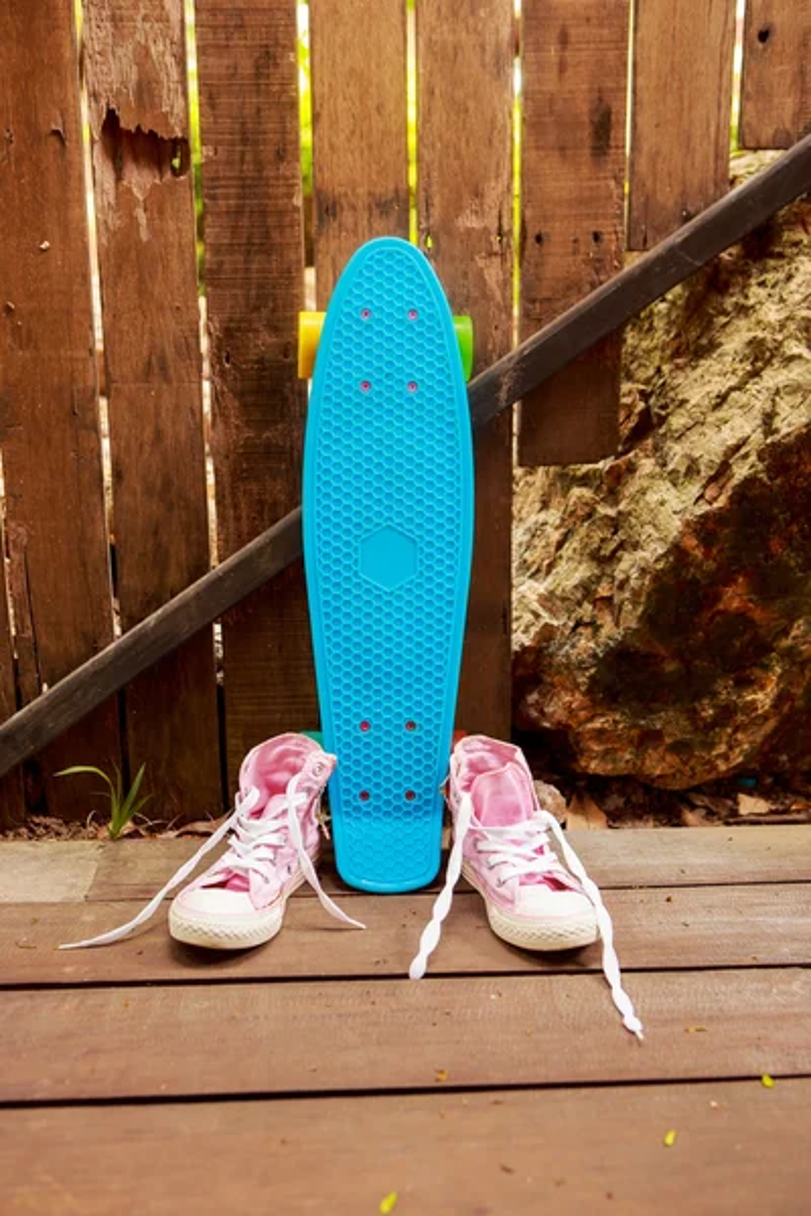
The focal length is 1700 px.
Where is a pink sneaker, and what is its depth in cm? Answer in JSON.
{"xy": [252, 854], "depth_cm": 136.3}
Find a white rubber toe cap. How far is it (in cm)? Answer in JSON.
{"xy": [222, 919], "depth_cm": 130.1}
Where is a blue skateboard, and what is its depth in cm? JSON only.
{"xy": [386, 554], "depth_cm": 144.3}
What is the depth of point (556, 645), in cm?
160.5
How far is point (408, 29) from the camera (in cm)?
143.9
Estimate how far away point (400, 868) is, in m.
1.424
